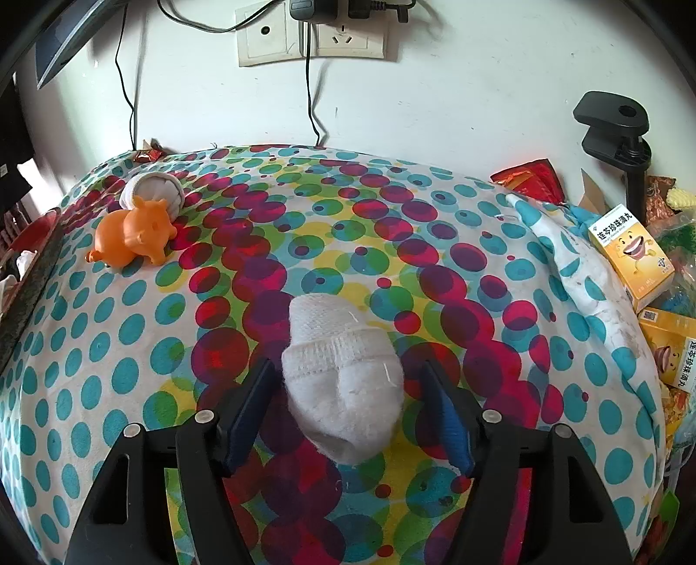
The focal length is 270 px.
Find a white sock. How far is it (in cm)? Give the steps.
Position in the image: (342, 367)
Endpoints: (284, 380), (402, 377)
Span in pixels = √((402 − 284)² + (380 − 377)²) = 118 px
Real span ≈ 4.3 cm
Depth = focal length × real span / span in pixels = 270 × 4.3 / 118 = 9.8 cm
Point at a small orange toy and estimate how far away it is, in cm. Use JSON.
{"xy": [126, 234], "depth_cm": 14.3}
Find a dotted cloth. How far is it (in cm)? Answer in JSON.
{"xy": [431, 250], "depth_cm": 17.8}
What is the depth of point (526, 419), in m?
0.102
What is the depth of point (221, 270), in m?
0.166
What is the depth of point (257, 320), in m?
0.143
